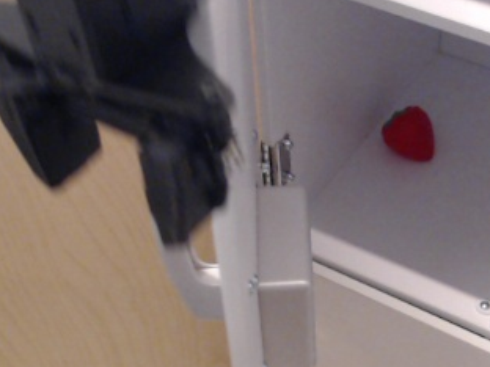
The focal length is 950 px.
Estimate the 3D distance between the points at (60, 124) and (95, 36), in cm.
7.2
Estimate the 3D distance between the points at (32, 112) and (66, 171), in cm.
3.3
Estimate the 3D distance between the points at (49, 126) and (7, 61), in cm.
2.7
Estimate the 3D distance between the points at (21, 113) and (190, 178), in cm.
6.4
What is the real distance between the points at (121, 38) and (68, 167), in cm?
8.2
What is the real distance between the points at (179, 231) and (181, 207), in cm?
1.4
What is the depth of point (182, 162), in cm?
27.9
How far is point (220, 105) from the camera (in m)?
0.27
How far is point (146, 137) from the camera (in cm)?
29.2
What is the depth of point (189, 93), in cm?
27.1
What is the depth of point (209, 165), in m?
0.28
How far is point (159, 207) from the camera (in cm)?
29.9
